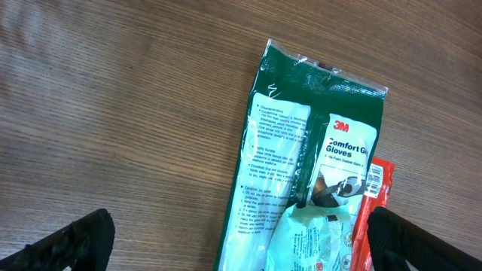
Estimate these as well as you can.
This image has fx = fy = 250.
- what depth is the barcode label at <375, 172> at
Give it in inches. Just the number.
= 9.4
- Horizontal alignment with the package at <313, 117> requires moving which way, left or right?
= right
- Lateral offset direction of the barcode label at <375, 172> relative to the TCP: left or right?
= right
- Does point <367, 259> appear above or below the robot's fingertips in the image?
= below
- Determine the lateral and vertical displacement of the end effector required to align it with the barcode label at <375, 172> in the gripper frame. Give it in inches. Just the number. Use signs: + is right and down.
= 5.1, 2.5
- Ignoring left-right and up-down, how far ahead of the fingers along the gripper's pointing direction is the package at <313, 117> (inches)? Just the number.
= 5.0
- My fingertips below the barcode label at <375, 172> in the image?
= yes
